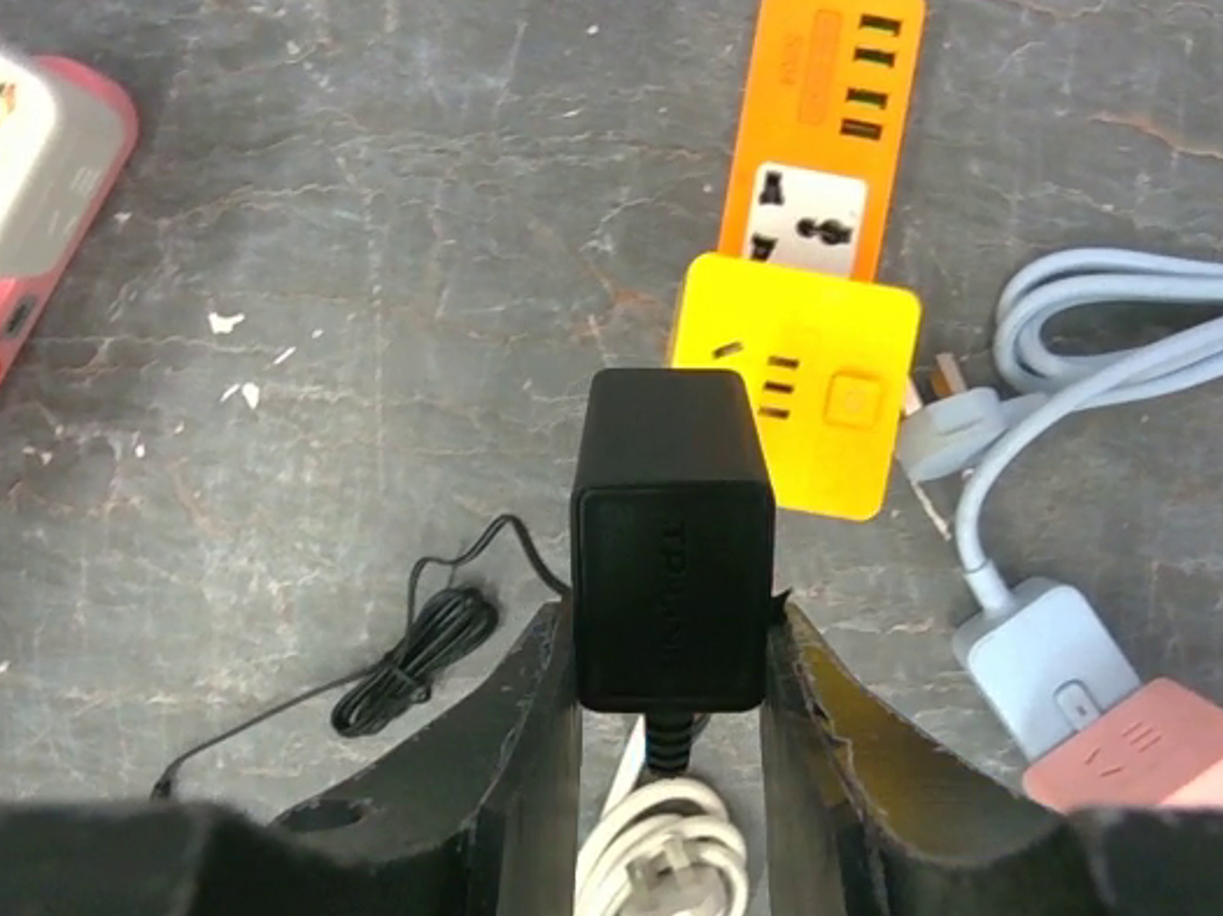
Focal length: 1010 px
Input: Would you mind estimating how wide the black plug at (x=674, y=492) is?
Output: 1.0 inches
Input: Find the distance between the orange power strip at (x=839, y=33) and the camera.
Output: 11.8 inches
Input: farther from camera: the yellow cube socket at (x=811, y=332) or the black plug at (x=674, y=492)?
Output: The yellow cube socket
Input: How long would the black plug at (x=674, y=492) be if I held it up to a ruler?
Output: 2.4 inches
